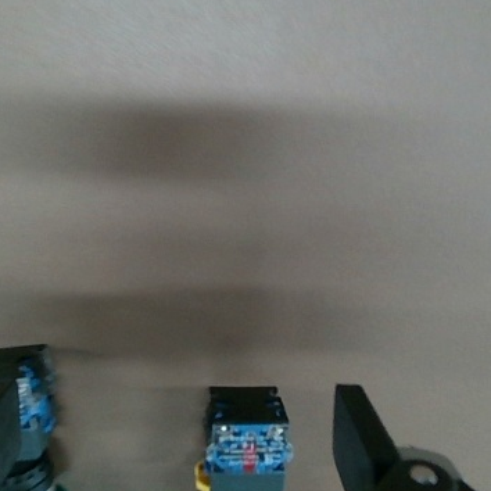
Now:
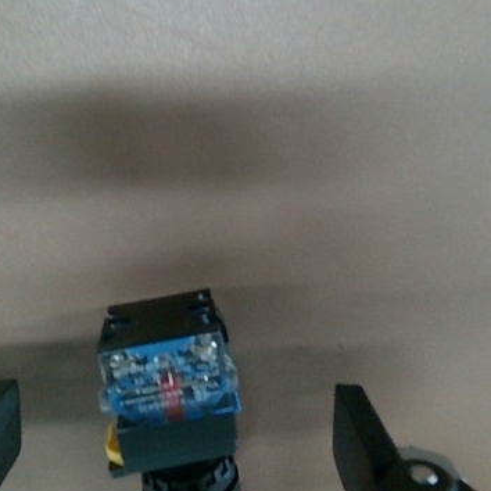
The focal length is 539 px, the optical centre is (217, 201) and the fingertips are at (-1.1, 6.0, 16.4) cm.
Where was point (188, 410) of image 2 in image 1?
[258, 468]
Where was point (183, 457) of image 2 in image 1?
out of view
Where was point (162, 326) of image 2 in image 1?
[251, 413]
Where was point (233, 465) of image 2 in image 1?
out of view
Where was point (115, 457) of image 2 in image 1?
[204, 488]
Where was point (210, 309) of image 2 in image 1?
[279, 404]
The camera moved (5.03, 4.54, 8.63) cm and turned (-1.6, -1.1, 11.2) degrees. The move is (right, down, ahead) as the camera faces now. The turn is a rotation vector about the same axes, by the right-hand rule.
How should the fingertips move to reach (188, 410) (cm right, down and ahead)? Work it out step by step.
In image 1: (258, 468)
Lens distortion: small
Corrected for the turn = (258, 468) rotated by (1.6, 1.1, -11.2) degrees = (317, 436)
Disparity in x = 317 − 188 = 129 px
Pixels from centre = 317 − 217 = 100 px
Depth = (focal length × move right − pixels from centre × move ahead) / disparity = (539 × 5.03 − 100 × 8.63) / 129 = (2711.17 − 863) / 129 = 1848.17 / 129 = 14.3 cm
Right of the camera = (x − centre x) × depth / focal length = (188 − 217) × 14.3 / 539 = -0.8 cm
Down from the camera = (y − centre y) × depth / focal length = (410 − 201) × 14.3 / 539 = 5.5 cm
From the fingertips = (right, down, depth) − fingertips = (-0.8, 5.5, 14.3) − (-1.1, 6.0, 16.4) = (0.3, -0.5, -2.1) cm
Between the fingers? yes
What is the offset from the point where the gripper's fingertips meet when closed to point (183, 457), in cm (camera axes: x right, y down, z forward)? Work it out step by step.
In image 1: out of view, so can't triangulate
Depth by eye ≈ 14.4 cm
Right of the camera = (x − centre x) × depth / focal length = (183 − 217) × 14.4 / 539 = -0.9 cm
Down from the camera = (y − centre y) × depth / focal length = (457 − 201) × 14.4 / 539 = 6.8 cm
From the fingertips = (right, down, depth) − fingertips = (-0.9, 6.8, 14.4) − (-1.1, 6.0, 16.4) = (0.2, 0.8, -2.0) cm
Between the fingers? yes
